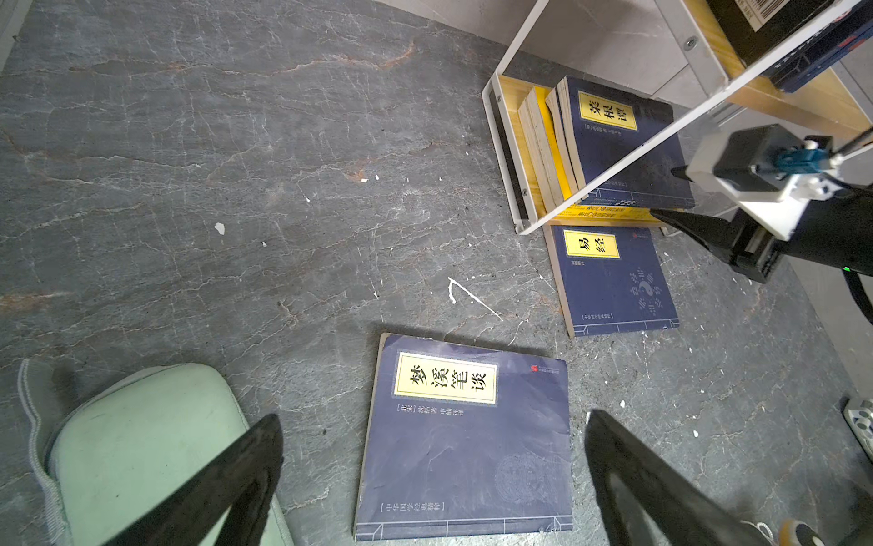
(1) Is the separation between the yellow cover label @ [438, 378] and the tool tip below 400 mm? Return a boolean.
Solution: true
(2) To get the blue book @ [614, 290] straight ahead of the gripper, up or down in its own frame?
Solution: down
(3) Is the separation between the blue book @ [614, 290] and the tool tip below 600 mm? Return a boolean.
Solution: true
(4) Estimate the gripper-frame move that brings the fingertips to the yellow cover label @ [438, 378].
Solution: right: 4 mm / down: 111 mm / forward: 127 mm
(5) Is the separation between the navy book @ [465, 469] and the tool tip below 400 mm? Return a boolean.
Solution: true
